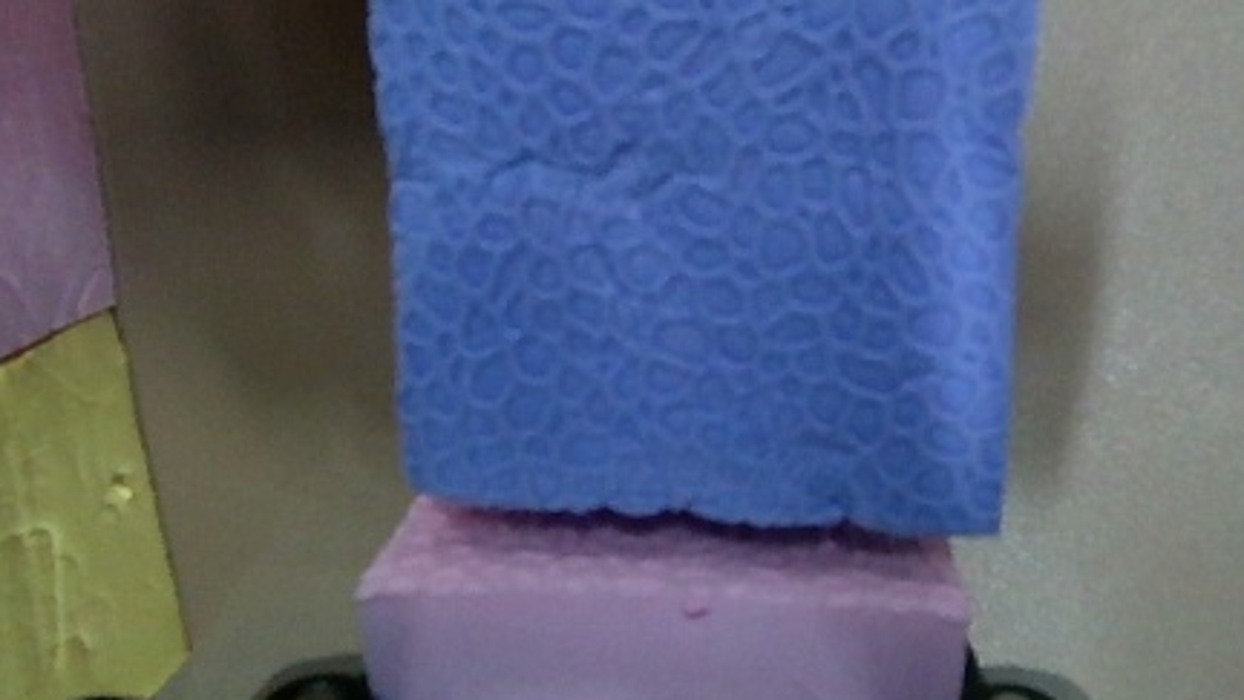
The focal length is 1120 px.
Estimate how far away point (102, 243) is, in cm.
16.7
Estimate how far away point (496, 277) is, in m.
0.101
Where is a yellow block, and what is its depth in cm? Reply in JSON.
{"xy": [4, 589], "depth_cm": 14.9}
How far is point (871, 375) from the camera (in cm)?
9.9
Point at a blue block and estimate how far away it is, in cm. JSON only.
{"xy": [704, 113], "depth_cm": 9.5}
